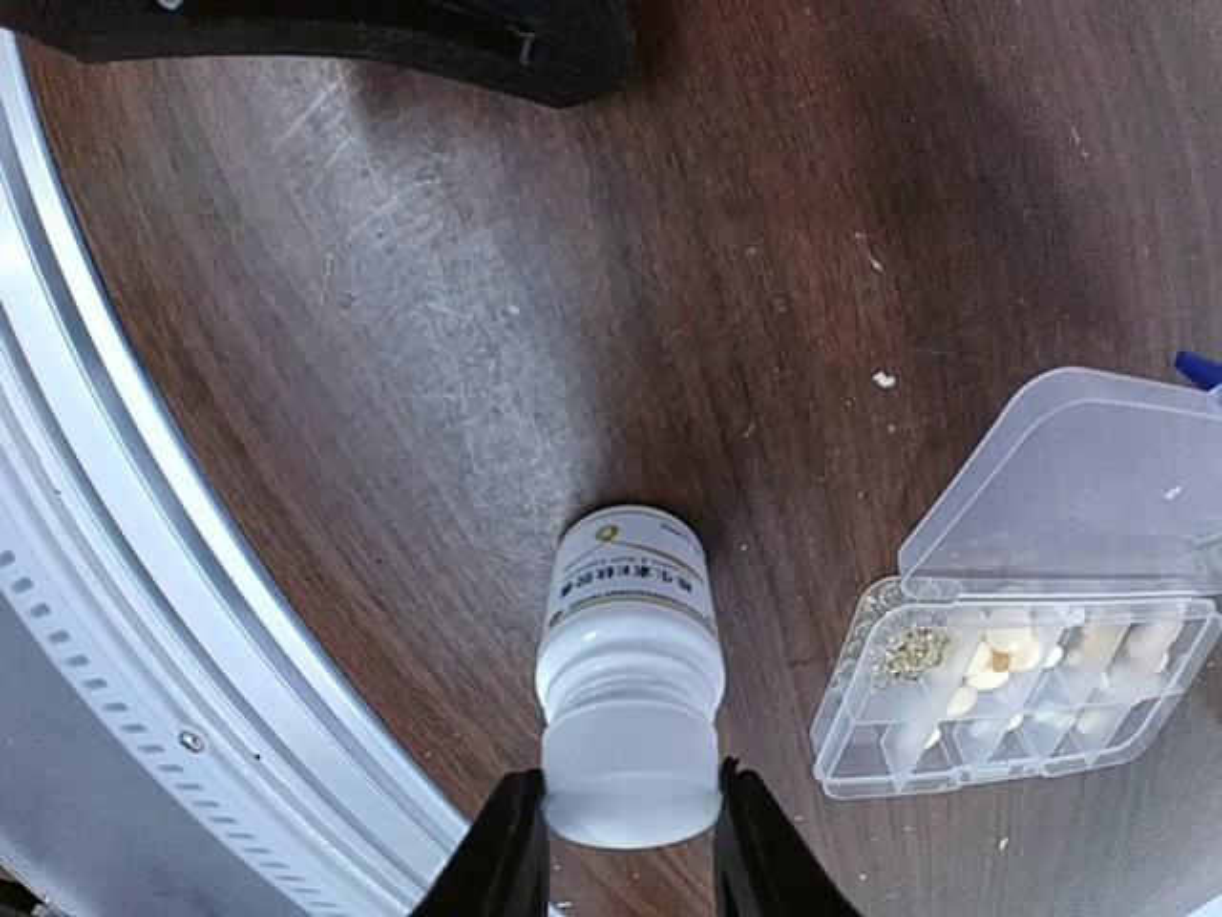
Side to side, the width of the small white bottle near x=631, y=631 is about 3.2 centimeters.
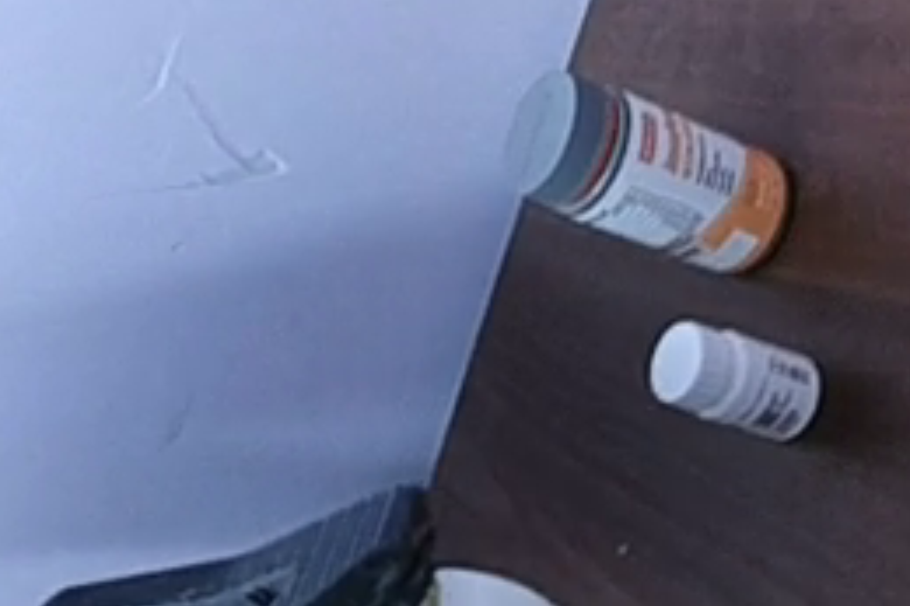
Side to side, the width of the grey-capped orange bottle near x=652, y=173 is about 5.3 centimeters.
